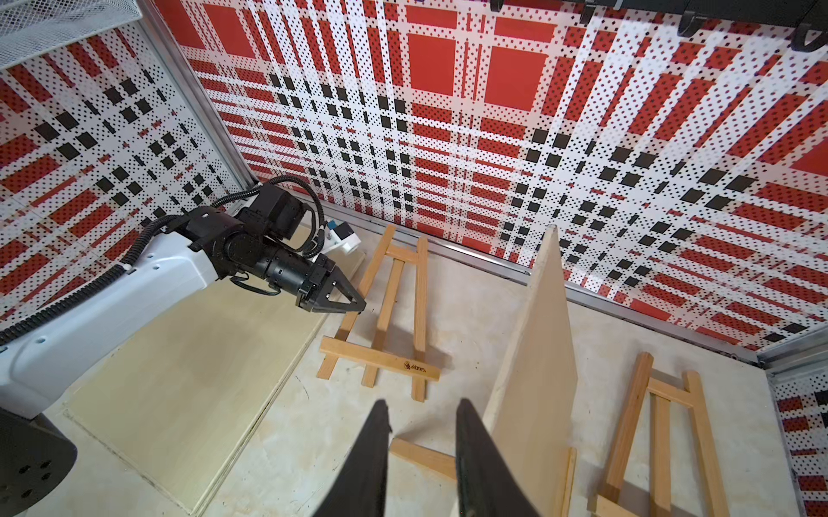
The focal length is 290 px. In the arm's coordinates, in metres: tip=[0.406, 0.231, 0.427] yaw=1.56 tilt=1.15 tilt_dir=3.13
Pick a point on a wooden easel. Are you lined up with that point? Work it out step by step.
Wooden easel: pixel (334, 347)
Spot straight below the gripper: (416, 487)
Offset right in the image ≈ -0.136 m
Offset up in the image ≈ 0.170 m
Image right, in the arm's axes = (cos(yaw), sin(yaw)) = (cos(1.56), sin(1.56)) = (0.011, 1.000)
Image up, in the arm's axes = (-sin(yaw), cos(yaw)) = (-1.000, 0.011)
Move = offset right × image right + offset up × image up = -0.136 × (0.011, 1.000) + 0.170 × (-1.000, 0.011) = (-0.171, -0.134) m
Target = tip + move = (0.406, 0.231) + (-0.171, -0.134) = (0.235, 0.097) m
Length of the move = √((-0.171)² + (-0.134)²) = 0.217 m
Lined up (within 0.02 m)? 0.217 ≥ 0.02, so no
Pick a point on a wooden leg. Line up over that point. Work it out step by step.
Wooden leg: pixel (369, 378)
Spot straight below the gripper: (416, 487)
Offset right in the image ≈ -0.081 m
Offset up in the image ≈ 0.138 m
Image right, in the arm's axes = (cos(yaw), sin(yaw)) = (cos(1.56), sin(1.56)) = (0.011, 1.000)
Image up, in the arm's axes = (-sin(yaw), cos(yaw)) = (-1.000, 0.011)
Move = offset right × image right + offset up × image up = -0.081 × (0.011, 1.000) + 0.138 × (-1.000, 0.011) = (-0.139, -0.079) m
Target = tip + move = (0.406, 0.231) + (-0.139, -0.079) = (0.267, 0.152) m
Length of the move = √((-0.139)² + (-0.079)²) = 0.160 m
Lined up to begin with (within 0.02 m)? 0.160 ≥ 0.02, so no
